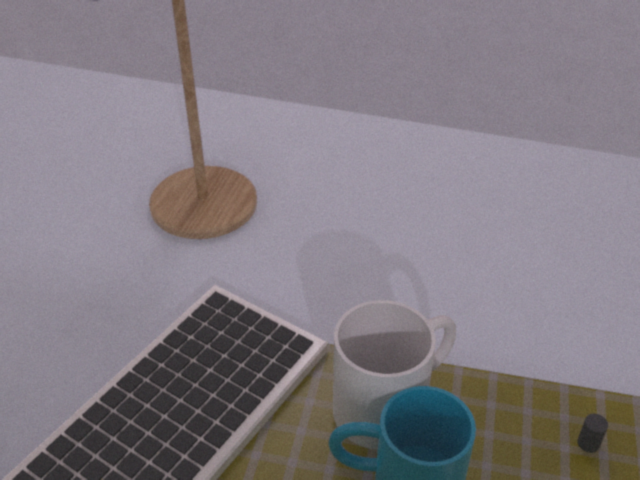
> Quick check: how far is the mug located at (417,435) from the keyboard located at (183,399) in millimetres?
191
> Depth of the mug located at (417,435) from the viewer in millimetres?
616
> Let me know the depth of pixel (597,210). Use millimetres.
851
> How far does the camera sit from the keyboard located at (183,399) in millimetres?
643
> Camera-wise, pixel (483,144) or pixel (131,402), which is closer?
pixel (131,402)
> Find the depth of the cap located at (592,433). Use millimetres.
609
